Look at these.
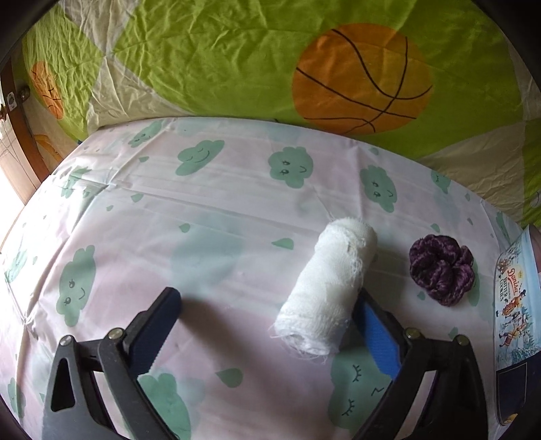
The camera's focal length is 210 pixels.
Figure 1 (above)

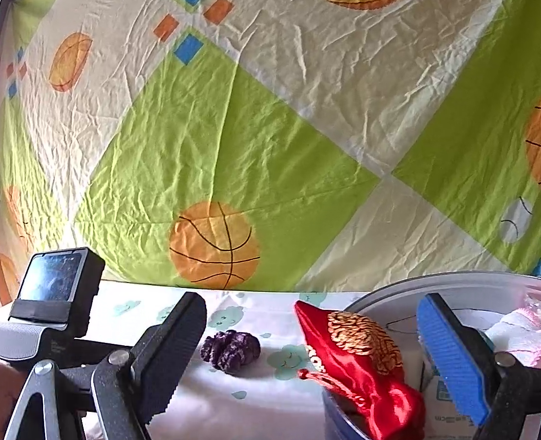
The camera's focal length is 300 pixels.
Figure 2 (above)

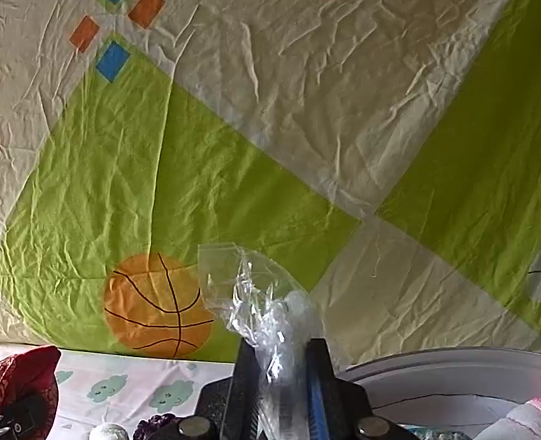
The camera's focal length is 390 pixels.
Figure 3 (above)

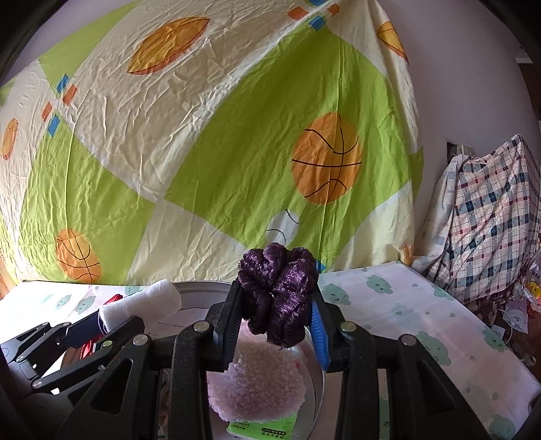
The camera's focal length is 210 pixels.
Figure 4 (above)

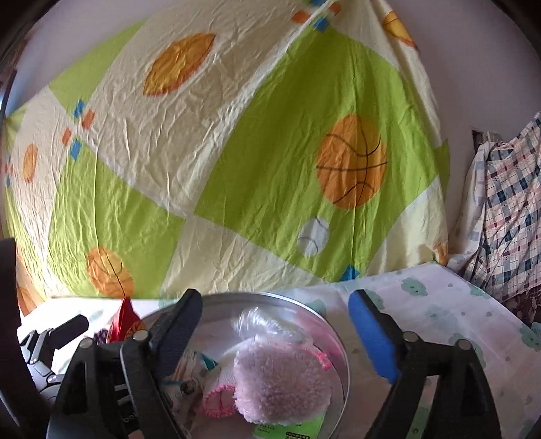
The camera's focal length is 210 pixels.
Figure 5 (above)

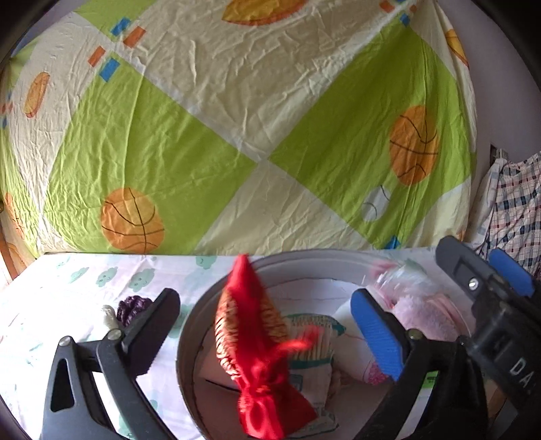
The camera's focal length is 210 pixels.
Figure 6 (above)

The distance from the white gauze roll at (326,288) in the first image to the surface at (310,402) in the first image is 64 mm.
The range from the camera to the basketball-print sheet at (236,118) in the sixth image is 263 mm.
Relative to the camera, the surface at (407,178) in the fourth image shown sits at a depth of 325 mm.
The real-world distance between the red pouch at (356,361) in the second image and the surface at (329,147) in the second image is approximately 278 mm.
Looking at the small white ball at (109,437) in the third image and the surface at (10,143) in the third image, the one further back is the surface at (10,143) in the third image.
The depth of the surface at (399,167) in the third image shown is 360 mm.
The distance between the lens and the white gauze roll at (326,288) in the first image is 94 mm.
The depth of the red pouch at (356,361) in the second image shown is 143 mm.
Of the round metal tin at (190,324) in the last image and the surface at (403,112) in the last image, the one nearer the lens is the round metal tin at (190,324) in the last image.
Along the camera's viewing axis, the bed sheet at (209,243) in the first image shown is 136 mm out.
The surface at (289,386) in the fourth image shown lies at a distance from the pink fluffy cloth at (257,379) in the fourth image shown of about 23 mm.
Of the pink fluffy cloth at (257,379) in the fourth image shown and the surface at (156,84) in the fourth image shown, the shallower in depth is the pink fluffy cloth at (257,379) in the fourth image shown.
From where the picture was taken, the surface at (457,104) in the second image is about 314 mm away.
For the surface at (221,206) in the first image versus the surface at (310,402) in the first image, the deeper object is the surface at (221,206) in the first image.
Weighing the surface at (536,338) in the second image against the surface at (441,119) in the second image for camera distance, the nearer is the surface at (536,338) in the second image.
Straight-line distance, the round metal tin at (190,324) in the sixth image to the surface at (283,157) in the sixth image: 260 mm.
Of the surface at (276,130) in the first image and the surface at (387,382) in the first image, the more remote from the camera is the surface at (276,130) in the first image.
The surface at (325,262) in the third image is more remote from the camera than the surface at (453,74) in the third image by 71 mm.
